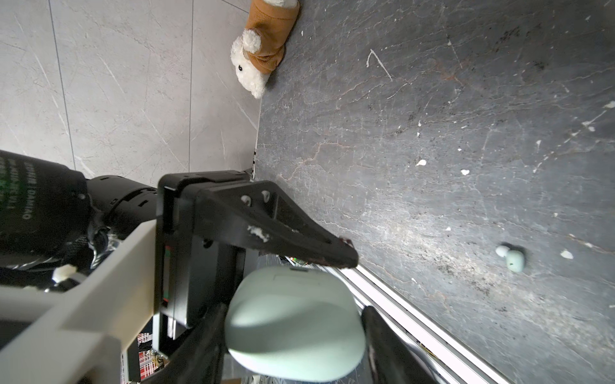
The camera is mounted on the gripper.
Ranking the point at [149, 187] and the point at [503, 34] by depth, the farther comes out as the point at [503, 34].
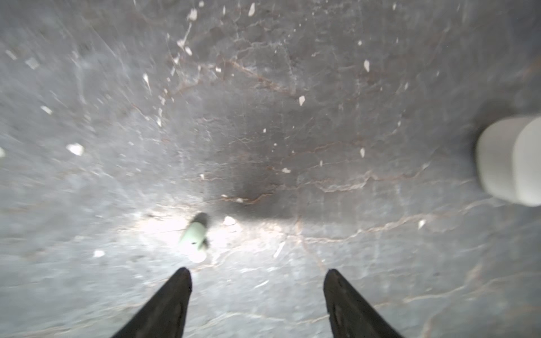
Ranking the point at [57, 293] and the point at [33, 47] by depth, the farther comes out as the point at [57, 293].
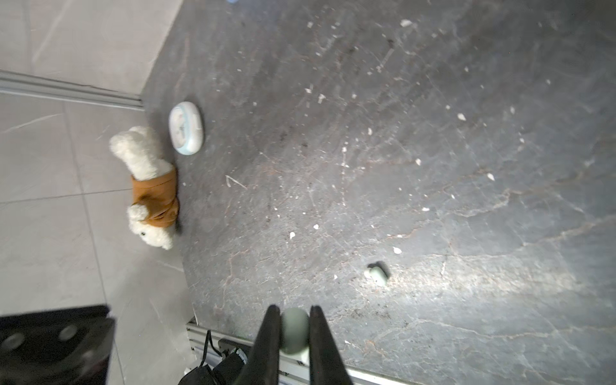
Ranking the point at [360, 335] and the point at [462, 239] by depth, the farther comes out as the point at [360, 335].
